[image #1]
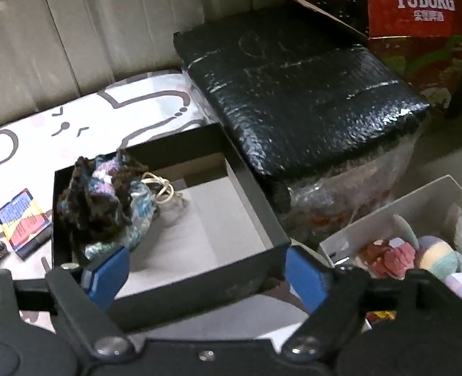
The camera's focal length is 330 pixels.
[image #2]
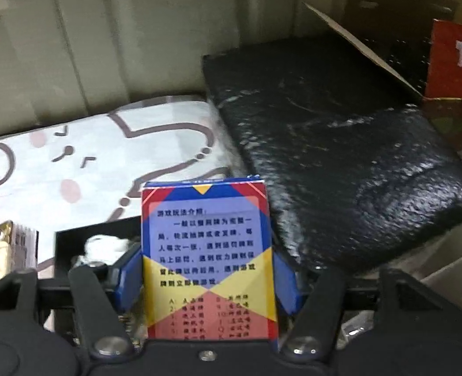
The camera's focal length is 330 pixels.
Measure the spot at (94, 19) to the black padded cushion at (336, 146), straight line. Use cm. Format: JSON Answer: {"result_cm": 35.7}
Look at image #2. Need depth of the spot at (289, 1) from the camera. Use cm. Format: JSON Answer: {"result_cm": 44.0}
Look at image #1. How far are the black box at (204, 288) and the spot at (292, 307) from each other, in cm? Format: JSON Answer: {"result_cm": 9.0}
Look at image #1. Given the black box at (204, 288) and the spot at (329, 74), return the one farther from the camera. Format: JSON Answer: {"result": "spot at (329, 74)"}
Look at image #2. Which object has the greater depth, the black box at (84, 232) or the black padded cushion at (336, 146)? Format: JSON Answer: {"result": "black padded cushion"}
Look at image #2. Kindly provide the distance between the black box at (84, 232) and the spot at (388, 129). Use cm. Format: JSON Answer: {"result_cm": 34.2}
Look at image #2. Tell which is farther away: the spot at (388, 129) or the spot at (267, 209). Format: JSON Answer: {"result": "spot at (388, 129)"}
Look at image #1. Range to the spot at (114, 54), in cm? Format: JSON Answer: {"result_cm": 52.1}
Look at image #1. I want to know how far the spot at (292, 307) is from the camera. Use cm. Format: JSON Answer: {"result_cm": 29.0}
